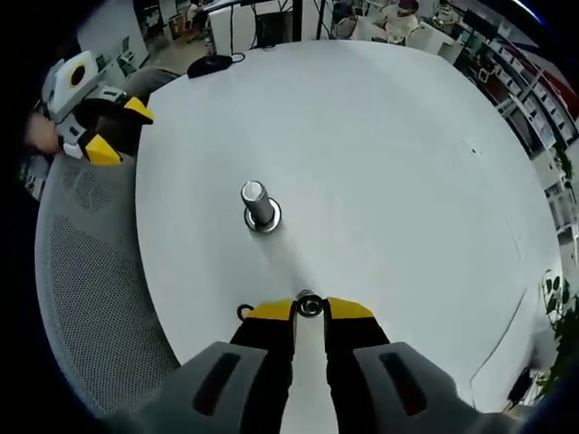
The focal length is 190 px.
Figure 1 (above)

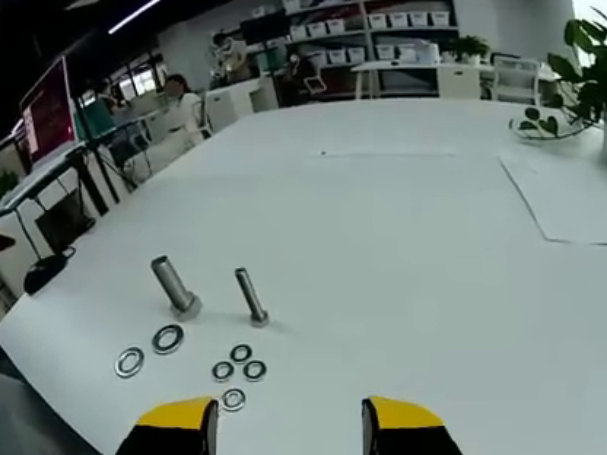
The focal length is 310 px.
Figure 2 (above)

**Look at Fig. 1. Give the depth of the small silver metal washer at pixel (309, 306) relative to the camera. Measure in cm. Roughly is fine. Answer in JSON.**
{"answer_cm": 12}

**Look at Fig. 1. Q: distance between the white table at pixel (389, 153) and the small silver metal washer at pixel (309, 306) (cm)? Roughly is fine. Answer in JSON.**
{"answer_cm": 22}

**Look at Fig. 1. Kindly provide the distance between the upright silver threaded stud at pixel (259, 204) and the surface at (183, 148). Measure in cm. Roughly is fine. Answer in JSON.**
{"answer_cm": 19}

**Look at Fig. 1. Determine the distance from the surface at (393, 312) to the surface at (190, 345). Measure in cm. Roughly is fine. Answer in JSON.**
{"answer_cm": 23}

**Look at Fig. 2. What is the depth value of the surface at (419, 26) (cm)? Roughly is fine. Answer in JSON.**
{"answer_cm": 390}

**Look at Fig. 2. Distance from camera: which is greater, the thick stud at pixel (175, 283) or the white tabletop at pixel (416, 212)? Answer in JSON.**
{"answer": "white tabletop"}

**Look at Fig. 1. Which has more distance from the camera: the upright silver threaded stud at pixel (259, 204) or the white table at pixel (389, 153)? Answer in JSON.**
{"answer": "white table"}

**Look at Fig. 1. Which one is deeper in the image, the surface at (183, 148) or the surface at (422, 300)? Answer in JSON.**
{"answer": "surface at (183, 148)"}

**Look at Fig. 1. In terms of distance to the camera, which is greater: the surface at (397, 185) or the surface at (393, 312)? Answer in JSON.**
{"answer": "surface at (397, 185)"}

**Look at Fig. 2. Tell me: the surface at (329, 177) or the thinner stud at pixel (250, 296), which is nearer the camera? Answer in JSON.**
{"answer": "thinner stud at pixel (250, 296)"}

